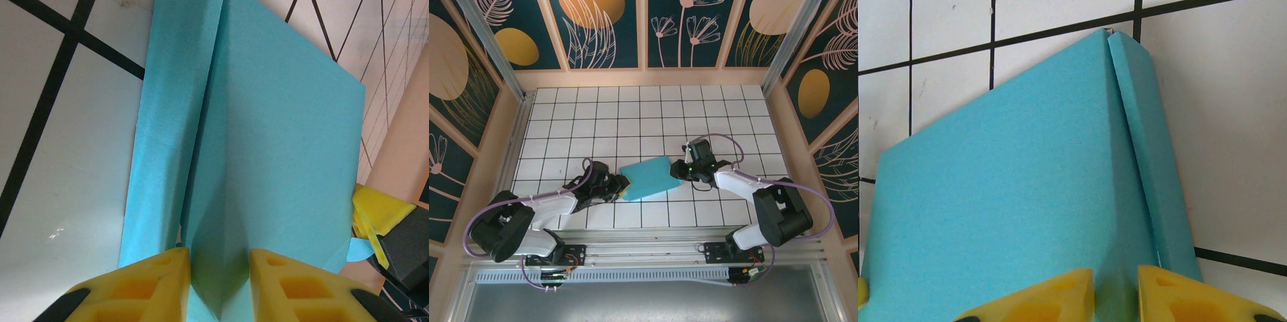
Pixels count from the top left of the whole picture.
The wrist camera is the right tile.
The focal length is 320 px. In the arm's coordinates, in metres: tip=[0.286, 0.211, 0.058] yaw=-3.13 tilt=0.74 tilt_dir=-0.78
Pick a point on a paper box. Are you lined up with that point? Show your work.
Paper box: at (1011, 212)
Where the gripper would land if it went straight down: (1114, 284)
Offset right in the picture: about -0.052 m
Offset up in the picture: about 0.019 m
Picture right, in the arm's axes = (cos(yaw), sin(yaw)) = (cos(-3.13), sin(-3.13)) = (-1.000, -0.012)
Picture up, in the arm's axes = (-sin(yaw), cos(yaw)) = (0.012, -1.000)
Move = offset right * picture right + offset up * picture up = -0.052 * (-1.000, -0.012) + 0.019 * (0.012, -1.000) = (0.052, -0.018) m
New position = tip + move = (0.286, 0.211) + (0.052, -0.018) = (0.338, 0.193) m
Length of the move = sqrt(0.052^2 + (-0.018)^2) = 0.055 m
Lined up (within 0.02 m)? 0.055 >= 0.02, so no
